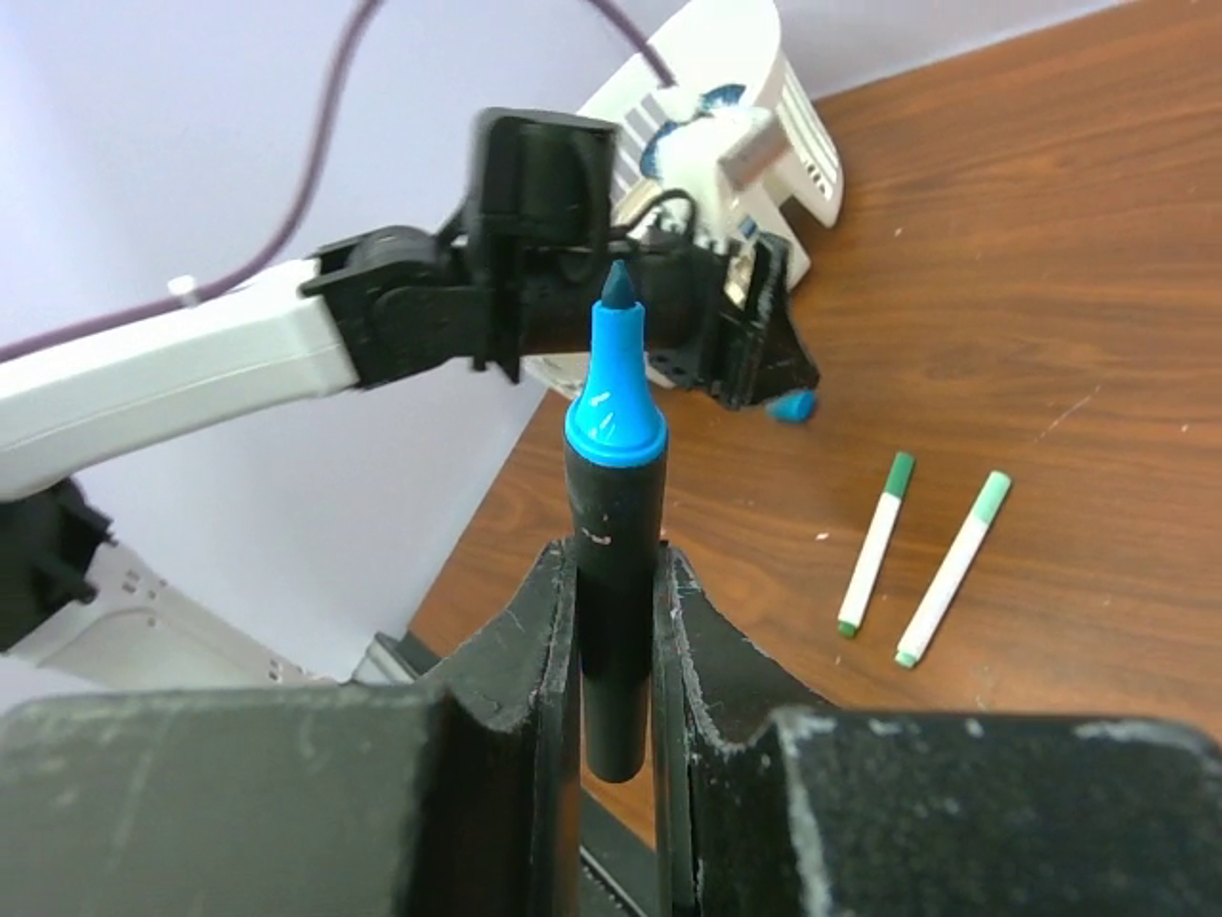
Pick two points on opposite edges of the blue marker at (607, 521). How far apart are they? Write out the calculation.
True size ≈ 1.4 cm
Opposite edges: (573, 521), (659, 521)
Size in the image = 659 - 573 = 86 px
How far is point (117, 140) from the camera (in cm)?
63.6
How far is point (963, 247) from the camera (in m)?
0.55
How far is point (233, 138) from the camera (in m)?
0.69
